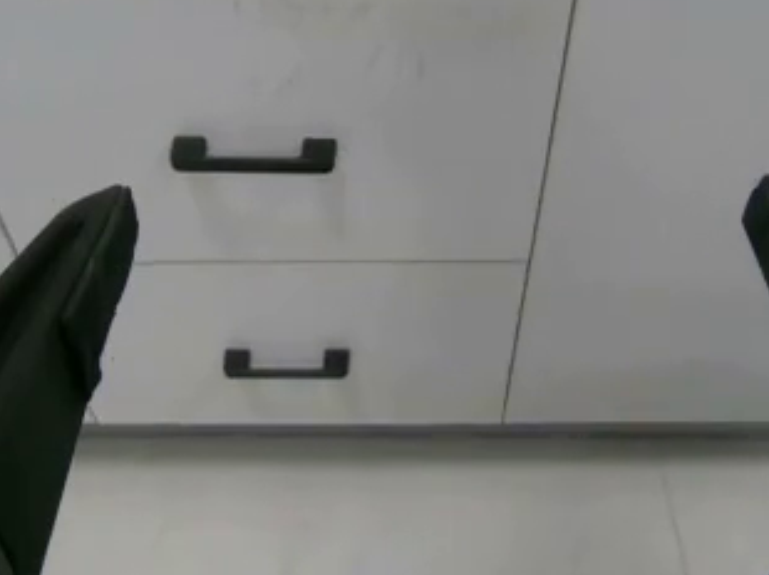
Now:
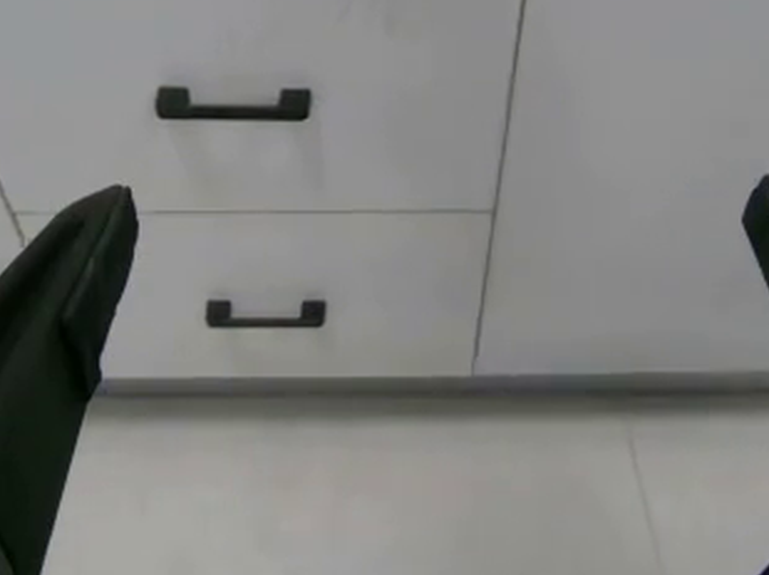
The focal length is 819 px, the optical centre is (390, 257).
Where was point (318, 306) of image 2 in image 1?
[342, 355]
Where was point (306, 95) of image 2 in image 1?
[331, 145]
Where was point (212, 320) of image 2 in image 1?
[229, 370]
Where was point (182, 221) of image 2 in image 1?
[199, 270]
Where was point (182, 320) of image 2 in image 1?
[198, 369]
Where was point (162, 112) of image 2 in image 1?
[177, 163]
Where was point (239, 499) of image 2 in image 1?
[257, 549]
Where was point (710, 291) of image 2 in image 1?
[755, 341]
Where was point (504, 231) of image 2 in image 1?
[539, 282]
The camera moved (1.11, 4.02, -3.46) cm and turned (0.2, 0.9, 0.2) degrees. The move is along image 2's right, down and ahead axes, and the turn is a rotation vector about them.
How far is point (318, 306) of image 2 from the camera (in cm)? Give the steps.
In image 1: (342, 355)
Lens distortion: small
Without the rotation = (342, 355) rotated by (-0.2, -0.9, -0.2) degrees = (329, 358)
Shift in y = 358 - 306 = 52 px
Pixels from centre = 358 - 257 = 101 px
Depth = (focal length · move down - pixels from centre · move ahead) / shift = (819 · 4.02 - 101 · (-3.46)) / 52 = (3292.38 - (-349.46)) / 52 = 3641.84 / 52 = 70.0 cm
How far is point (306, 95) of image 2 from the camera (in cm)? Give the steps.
In image 1: (331, 145)
Lens distortion: small
Without the rotation = (331, 145) rotated by (-0.2, -0.9, -0.2) degrees = (318, 148)
Shift in y = 148 - 95 = 53 px
Pixels from centre = 148 - 257 = -109 px
Depth = (focal length · move down - pixels from centre · move ahead) / shift = (819 · 4.02 - (-109) · (-3.46)) / 53 = (3292.38 - 377.14) / 53 = 2915.24 / 53 = 55.0 cm
